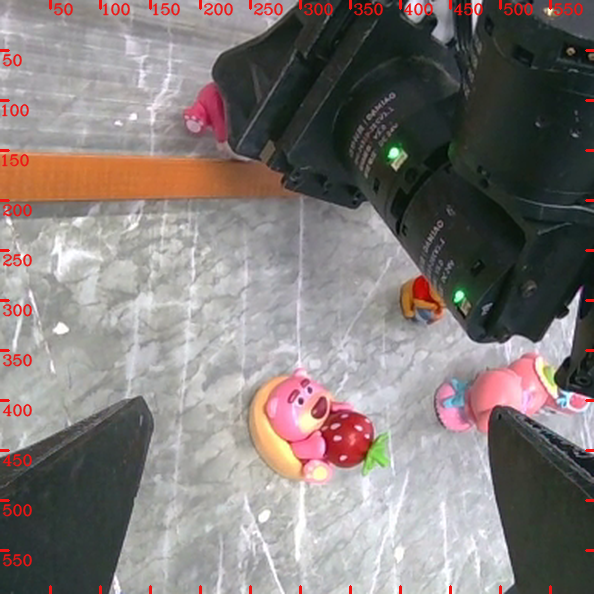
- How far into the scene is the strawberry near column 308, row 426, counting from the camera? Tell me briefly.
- The z-distance from the camera to the strawberry near column 308, row 426 is 31.8 centimetres.
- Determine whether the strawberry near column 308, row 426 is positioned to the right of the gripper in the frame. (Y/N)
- N
